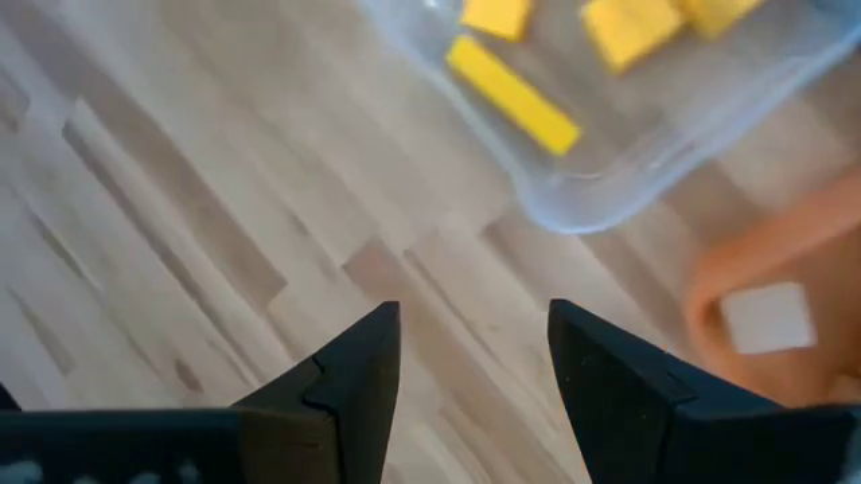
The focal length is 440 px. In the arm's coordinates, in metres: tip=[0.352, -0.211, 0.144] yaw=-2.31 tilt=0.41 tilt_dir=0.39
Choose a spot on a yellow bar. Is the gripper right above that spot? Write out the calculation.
Yellow bar: pixel (548, 125)
Going straight down, the gripper lands at: (555, 230)
Gap right in the image ≈ -0.002 m
Gap up in the image ≈ 0.055 m
Image right, in the arm's axes = (cos(yaw), sin(yaw)) = (cos(-2.31), sin(-2.31)) = (-0.674, -0.739)
Image up, in the arm's axes = (-sin(yaw), cos(yaw)) = (0.739, -0.674)
Move = gap right × image right + gap up × image up = -0.002 × (-0.674, -0.739) + 0.055 × (0.739, -0.674) = (0.042, -0.036) m
Target = tip + move = (0.352, -0.211) + (0.042, -0.036) = (0.394, -0.247) m
Length of the move = √(0.042² + (-0.036)²) = 0.055 m
Lined up (within 0.02 m)? 0.055 ≥ 0.02, so no
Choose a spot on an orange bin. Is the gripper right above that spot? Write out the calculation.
Orange bin: pixel (799, 249)
Going straight down, the gripper lands at: (555, 230)
Gap right in the image ≈ 0.092 m
Gap up in the image ≈ 0.008 m (measured in the arm's xy plane; from this camera angle, the point appears below the landing spot)
Image right, in the arm's axes = (cos(yaw), sin(yaw)) = (cos(-2.31), sin(-2.31)) = (-0.674, -0.739)
Image up, in the arm's axes = (-sin(yaw), cos(yaw)) = (0.739, -0.674)
Move = gap right × image right + gap up × image up = 0.092 × (-0.674, -0.739) + 0.008 × (0.739, -0.674) = (-0.056, -0.073) m
Target = tip + move = (0.352, -0.211) + (-0.056, -0.073) = (0.296, -0.284) m
Length of the move = √((-0.056)² + (-0.073)²) = 0.092 m
Lined up (within 0.02 m)? 0.092 ≥ 0.02, so no
